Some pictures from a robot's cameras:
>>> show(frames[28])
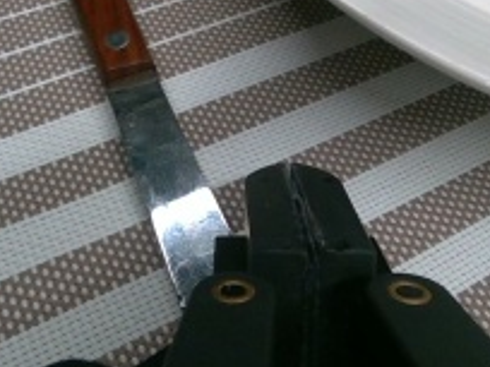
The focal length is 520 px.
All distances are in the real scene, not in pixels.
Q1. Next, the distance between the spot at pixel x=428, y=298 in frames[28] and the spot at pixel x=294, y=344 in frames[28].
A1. 2.1 cm.

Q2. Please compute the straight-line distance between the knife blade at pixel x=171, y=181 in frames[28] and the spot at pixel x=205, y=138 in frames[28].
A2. 1.5 cm.

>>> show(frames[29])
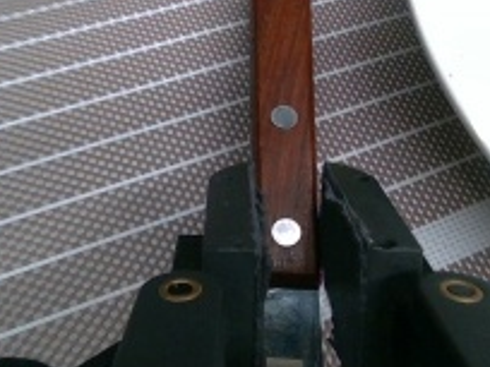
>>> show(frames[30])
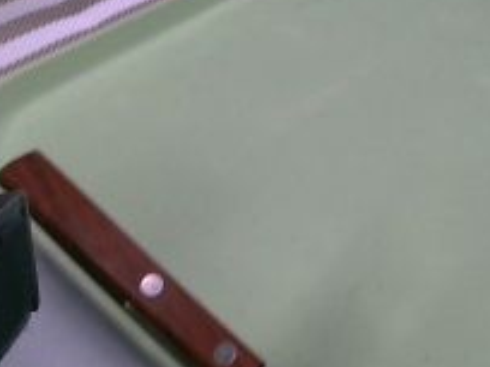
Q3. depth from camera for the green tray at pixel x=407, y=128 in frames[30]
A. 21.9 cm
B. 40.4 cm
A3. A

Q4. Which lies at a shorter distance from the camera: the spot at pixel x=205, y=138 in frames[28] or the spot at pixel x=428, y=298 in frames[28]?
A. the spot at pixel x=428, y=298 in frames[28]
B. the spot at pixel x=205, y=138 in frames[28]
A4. A

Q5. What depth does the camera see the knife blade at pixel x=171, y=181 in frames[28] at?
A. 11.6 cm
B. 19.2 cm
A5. A

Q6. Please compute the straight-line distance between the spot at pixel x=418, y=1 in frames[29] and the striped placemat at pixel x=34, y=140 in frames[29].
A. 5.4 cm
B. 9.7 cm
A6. B

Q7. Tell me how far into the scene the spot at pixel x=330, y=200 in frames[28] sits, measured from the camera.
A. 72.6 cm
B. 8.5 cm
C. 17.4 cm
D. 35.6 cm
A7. B

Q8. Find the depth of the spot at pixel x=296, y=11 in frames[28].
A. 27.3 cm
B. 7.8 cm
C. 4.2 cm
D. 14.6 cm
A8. D

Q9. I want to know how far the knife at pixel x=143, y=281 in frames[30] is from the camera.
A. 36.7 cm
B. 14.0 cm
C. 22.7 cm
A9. B

